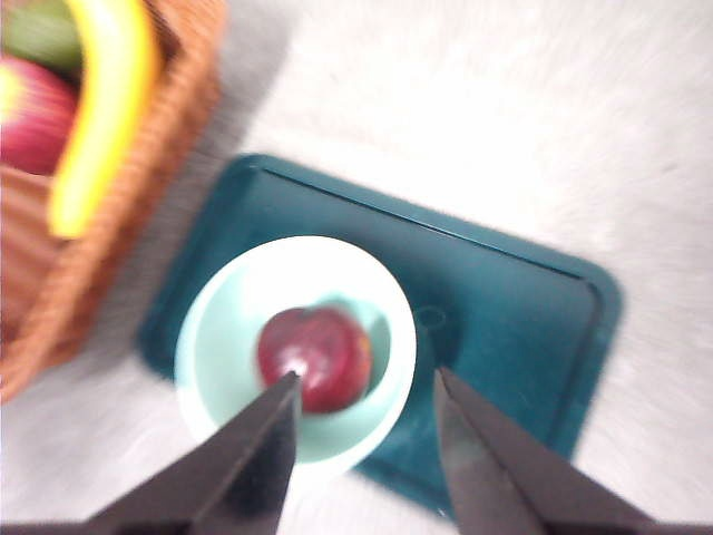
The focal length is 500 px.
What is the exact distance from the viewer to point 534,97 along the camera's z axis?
1.072 ft

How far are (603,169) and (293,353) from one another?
0.702ft

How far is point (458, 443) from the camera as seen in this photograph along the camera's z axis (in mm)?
98

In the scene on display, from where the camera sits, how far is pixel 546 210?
305 mm

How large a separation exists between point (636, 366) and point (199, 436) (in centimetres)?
25.4

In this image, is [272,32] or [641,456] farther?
[272,32]

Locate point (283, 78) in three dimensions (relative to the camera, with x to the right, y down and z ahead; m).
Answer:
(-0.059, -0.136, 0.365)

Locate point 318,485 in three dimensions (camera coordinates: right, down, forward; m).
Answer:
(-0.027, 0.125, 0.287)

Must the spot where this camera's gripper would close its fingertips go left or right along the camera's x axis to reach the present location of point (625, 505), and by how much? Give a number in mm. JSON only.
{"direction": "right", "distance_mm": 35}

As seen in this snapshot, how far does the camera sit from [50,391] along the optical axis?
0.331 metres

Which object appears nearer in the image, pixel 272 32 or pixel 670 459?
pixel 670 459

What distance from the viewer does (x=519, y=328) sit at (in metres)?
0.286

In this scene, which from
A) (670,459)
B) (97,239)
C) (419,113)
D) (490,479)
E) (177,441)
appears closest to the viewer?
(490,479)

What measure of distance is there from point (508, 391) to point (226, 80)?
0.956ft

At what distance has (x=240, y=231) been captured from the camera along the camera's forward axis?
33.7cm

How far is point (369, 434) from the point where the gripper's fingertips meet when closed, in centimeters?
12.5

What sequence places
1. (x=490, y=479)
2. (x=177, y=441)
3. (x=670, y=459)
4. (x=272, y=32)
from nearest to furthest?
(x=490, y=479) < (x=670, y=459) < (x=177, y=441) < (x=272, y=32)

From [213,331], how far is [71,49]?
0.225 meters

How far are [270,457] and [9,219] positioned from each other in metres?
0.370

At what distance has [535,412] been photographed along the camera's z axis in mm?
272

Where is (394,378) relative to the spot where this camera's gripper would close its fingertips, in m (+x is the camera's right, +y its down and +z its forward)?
(0.014, 0.029, 0.137)

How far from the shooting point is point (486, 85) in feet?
1.100

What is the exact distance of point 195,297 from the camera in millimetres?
330

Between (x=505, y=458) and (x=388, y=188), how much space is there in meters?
0.260

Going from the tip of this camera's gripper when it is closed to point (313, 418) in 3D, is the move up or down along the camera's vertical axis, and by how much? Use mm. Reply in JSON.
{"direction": "down", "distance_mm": 51}

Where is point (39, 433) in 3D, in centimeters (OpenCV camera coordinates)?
(-21.0, 10.8, 32.5)

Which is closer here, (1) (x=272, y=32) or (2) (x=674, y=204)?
(2) (x=674, y=204)
